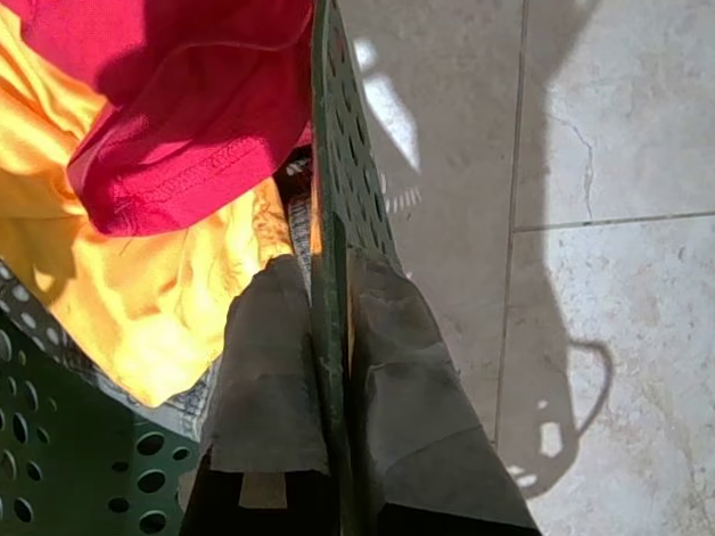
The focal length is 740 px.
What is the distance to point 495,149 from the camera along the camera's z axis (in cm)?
58.7

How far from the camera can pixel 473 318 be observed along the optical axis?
0.640 meters

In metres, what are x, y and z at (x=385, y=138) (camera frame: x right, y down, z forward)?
(0.019, -0.097, 0.568)

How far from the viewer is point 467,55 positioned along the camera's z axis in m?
0.556

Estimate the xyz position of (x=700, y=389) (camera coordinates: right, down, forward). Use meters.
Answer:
(0.306, 0.112, 0.698)

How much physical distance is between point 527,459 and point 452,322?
168 millimetres

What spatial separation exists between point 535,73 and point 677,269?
8.39 inches

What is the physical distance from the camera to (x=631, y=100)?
1.930 ft

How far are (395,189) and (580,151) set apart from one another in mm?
145

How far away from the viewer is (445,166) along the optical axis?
23.07 inches

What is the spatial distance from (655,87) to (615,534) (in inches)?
17.14

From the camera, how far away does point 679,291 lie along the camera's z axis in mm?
657

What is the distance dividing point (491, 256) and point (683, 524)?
366mm

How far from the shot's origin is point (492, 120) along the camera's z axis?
57.8cm

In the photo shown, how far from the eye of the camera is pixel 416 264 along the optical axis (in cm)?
61.3

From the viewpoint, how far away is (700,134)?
1.990 ft

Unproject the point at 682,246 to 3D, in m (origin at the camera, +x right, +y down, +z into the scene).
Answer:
(0.264, -0.016, 0.641)

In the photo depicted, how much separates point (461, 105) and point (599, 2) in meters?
0.116
